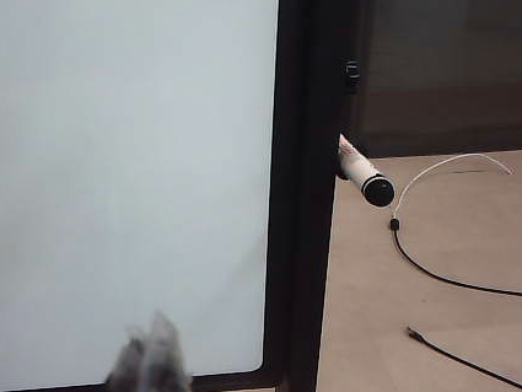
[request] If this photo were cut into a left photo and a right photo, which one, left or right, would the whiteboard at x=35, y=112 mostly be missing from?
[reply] Right.
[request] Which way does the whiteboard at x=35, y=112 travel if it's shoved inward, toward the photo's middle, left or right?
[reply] Right.
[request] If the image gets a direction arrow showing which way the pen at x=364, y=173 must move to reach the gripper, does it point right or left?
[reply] Left.
